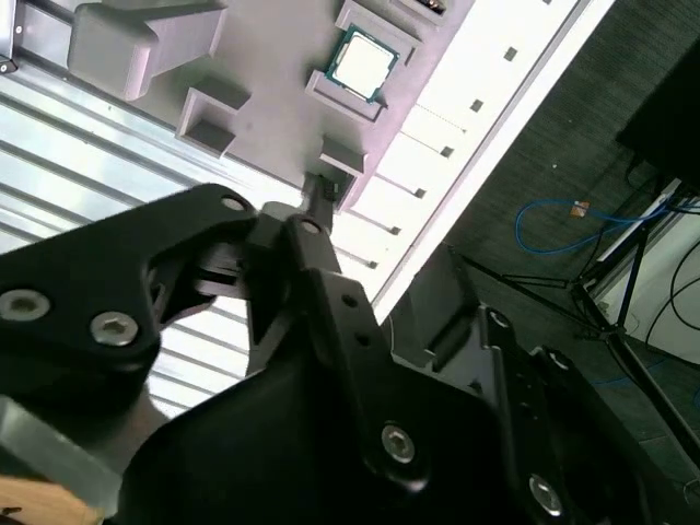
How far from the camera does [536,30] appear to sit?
0.959ft

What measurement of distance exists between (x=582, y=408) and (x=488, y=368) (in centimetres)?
2.5

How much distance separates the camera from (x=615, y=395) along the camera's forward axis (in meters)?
1.696

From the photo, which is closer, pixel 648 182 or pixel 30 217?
pixel 30 217

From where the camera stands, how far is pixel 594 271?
1241 mm

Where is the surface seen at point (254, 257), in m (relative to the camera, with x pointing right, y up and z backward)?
(-0.023, 0.001, -0.106)

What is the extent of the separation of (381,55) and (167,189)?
205 millimetres

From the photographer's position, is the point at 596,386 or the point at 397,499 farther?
the point at 596,386

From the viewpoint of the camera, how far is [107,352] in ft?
0.200

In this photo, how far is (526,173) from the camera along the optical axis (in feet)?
4.052

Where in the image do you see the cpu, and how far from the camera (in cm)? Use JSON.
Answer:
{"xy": [360, 62], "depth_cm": 28.7}

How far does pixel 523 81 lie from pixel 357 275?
0.683ft

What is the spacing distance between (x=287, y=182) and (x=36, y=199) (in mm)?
220

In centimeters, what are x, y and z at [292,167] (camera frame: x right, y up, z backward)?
(-4.5, 7.3, -34.3)

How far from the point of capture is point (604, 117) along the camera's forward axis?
114.0cm

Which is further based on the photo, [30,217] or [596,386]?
[596,386]

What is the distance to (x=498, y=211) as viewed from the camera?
4.274 feet

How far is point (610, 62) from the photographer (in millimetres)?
1068
